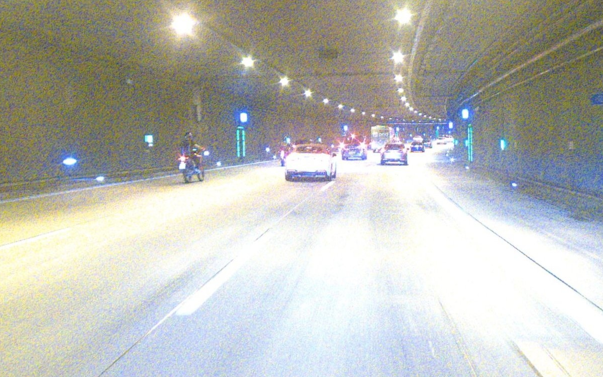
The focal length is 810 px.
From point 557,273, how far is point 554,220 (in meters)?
6.64

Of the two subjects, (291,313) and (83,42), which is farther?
(83,42)

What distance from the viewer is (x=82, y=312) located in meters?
7.34

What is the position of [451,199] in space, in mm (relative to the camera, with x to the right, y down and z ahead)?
(4055, 293, 21649)

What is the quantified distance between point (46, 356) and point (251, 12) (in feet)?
59.9

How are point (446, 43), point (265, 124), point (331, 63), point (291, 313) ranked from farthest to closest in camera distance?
point (265, 124) > point (331, 63) > point (446, 43) > point (291, 313)

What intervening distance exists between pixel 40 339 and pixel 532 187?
21245mm

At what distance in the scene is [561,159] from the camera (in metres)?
23.8

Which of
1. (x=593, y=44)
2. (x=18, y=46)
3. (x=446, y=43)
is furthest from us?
(x=446, y=43)

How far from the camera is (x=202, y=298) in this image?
26.3 ft

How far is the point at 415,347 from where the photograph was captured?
6021 mm

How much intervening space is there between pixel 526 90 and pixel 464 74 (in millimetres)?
15233

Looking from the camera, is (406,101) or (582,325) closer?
(582,325)

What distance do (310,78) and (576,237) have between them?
1359 inches

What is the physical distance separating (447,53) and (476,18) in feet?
32.9

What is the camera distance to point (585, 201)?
752 inches

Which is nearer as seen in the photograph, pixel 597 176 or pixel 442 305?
pixel 442 305

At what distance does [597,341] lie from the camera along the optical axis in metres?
6.20

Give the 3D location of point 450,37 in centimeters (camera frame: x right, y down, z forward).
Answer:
(553, -535, 2943)

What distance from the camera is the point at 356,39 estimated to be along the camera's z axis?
29483 mm

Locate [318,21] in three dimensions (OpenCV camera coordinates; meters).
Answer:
(0.52, -4.95, 24.99)

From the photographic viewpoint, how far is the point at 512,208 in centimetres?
1876

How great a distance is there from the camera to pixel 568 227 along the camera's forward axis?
14.6m
